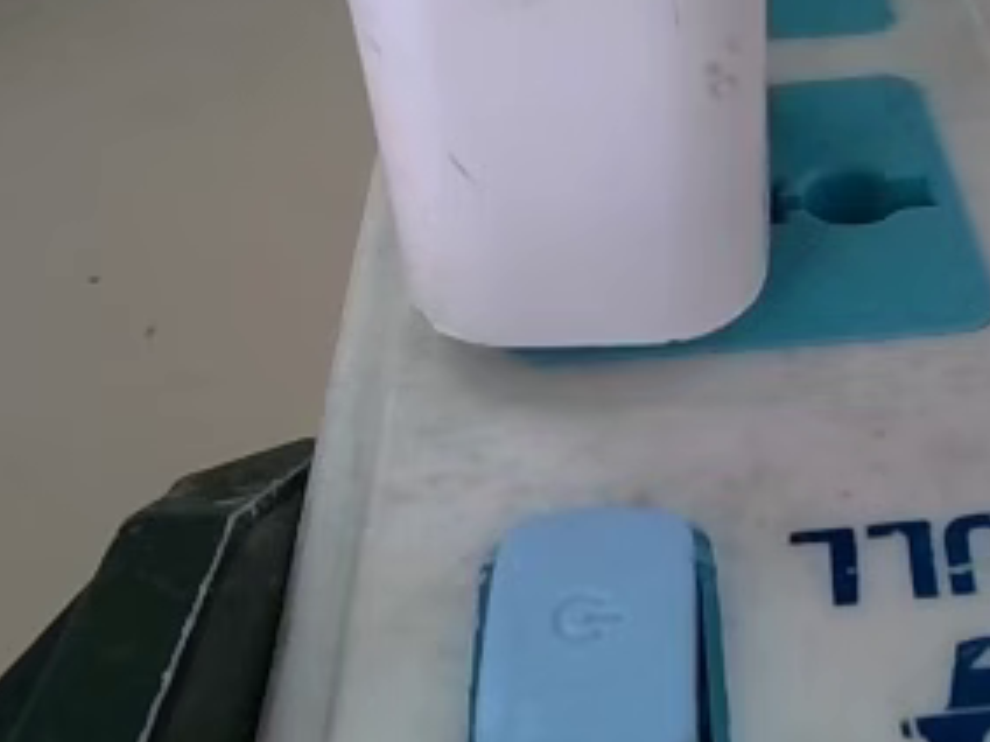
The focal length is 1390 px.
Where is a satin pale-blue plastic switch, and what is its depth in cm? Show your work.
Position in the image: (585, 666)
Endpoints: (477, 670), (697, 670)
Size in the image = 697 - 477 = 220 px
Physical size ≈ 1.1 cm
Distance from the camera = focal length · physical size / size in the image = 1390 · 1.1 / 220 = 7.0 cm
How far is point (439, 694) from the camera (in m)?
0.070
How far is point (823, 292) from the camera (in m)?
0.092
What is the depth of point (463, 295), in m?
0.084
